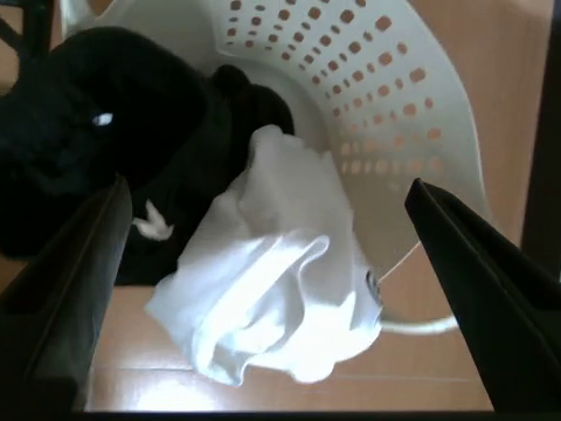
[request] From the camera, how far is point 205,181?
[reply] I'd estimate 14.6 inches.
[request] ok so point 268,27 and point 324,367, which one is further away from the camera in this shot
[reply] It would be point 268,27.
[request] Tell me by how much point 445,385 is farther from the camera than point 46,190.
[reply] Around 18.8 inches deeper.
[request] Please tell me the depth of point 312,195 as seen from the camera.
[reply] The camera is 18.7 inches from point 312,195.
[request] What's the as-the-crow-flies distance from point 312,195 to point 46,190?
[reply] roughly 11.5 inches
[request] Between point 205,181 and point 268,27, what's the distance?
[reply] Close to 11.3 inches.
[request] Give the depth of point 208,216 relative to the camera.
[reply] Close to 14.9 inches.
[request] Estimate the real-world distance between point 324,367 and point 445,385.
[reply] I get 22.3 inches.
